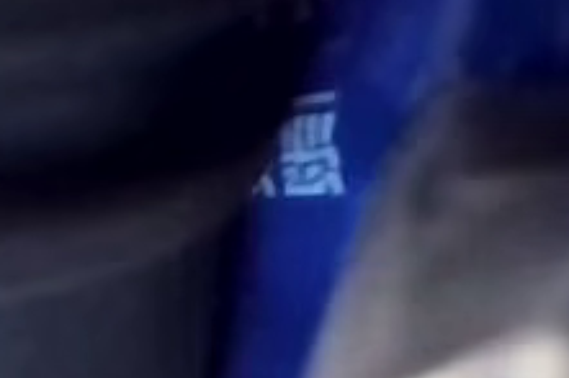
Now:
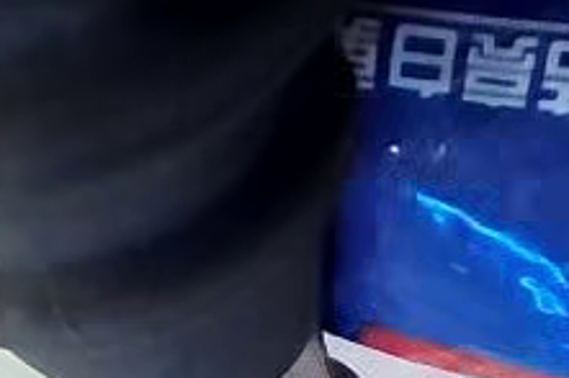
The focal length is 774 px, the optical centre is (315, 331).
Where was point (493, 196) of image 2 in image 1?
moved
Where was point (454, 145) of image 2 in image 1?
moved
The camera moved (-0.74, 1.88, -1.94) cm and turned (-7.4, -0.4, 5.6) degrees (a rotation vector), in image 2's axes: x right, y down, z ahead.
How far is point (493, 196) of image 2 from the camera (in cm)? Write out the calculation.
Match in image 1: it moved, so can't triangulate
Estimated depth ≈ 8.3 cm
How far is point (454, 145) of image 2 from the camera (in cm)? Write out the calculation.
Match in image 1: it moved, so can't triangulate
Estimated depth ≈ 8.2 cm
